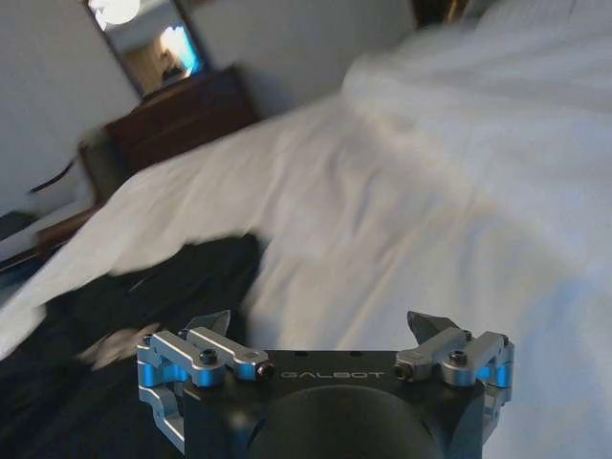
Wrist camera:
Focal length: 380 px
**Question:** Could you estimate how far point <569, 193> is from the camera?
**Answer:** Point <569, 193> appears at a camera distance of 352 mm.

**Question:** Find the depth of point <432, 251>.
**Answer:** From where the picture was taken, point <432, 251> is about 442 mm away.

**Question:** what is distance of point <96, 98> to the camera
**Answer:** Relative to the camera, point <96, 98> sits at a depth of 3245 mm.

